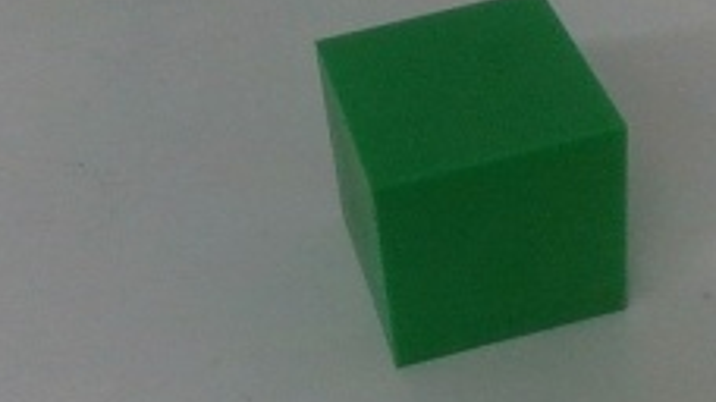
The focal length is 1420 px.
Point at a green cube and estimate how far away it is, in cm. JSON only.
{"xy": [475, 174], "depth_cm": 26.5}
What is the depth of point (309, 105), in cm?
36.6
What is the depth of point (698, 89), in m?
0.350
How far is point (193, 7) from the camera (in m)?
0.411
